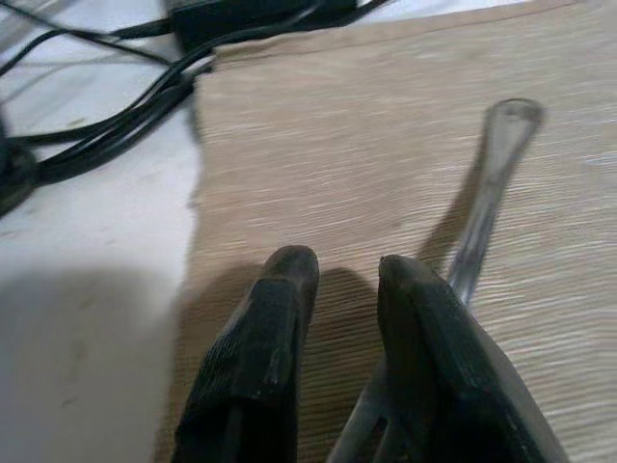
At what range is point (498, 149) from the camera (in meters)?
0.15

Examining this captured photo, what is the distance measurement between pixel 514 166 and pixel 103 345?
0.512 feet

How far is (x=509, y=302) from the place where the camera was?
10.9cm

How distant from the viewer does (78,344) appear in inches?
4.84

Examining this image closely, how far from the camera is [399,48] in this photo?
0.23 m

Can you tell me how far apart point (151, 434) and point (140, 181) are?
4.50 inches

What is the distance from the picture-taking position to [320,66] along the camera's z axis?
21.7cm

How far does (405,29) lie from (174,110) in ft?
0.49

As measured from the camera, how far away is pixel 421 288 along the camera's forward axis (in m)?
0.07

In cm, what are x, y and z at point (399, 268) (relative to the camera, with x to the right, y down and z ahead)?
(1.9, 0.8, 8.8)

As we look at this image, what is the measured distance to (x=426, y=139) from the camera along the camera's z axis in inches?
6.47

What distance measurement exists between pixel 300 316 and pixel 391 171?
97mm

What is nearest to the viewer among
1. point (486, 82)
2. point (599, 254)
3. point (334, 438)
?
point (334, 438)

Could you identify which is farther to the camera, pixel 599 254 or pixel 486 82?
pixel 486 82

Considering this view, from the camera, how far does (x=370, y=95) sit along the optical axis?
194 mm

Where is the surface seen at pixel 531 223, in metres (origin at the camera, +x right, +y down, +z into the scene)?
(0.071, -0.003, 0.128)

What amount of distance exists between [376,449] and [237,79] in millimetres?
187

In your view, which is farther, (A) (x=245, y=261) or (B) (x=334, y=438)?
(A) (x=245, y=261)

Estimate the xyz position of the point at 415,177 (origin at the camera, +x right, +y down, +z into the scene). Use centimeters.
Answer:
(3.9, -2.1, 14.9)

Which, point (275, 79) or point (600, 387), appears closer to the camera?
point (600, 387)

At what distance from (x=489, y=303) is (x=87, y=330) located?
0.408ft

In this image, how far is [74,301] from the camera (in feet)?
0.44

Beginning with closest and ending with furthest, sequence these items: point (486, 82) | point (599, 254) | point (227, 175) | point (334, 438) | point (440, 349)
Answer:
point (440, 349) → point (334, 438) → point (599, 254) → point (227, 175) → point (486, 82)
